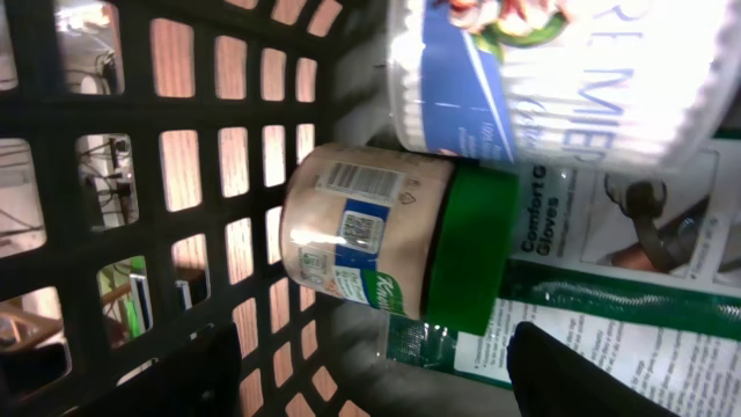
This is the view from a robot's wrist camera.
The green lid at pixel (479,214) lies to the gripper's right.
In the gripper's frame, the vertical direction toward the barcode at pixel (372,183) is up.
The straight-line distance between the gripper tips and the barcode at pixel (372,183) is 6.0 centimeters.
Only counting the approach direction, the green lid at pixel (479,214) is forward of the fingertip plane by 4.1 centimeters.
